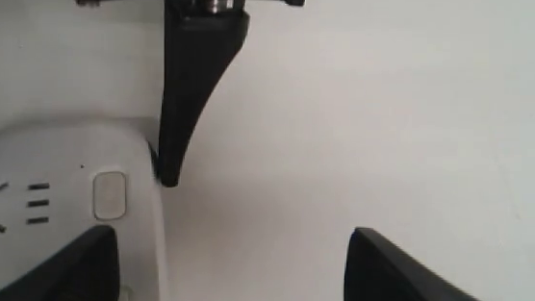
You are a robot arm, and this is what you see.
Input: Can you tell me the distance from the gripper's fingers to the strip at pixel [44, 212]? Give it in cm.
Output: About 8.3 cm.
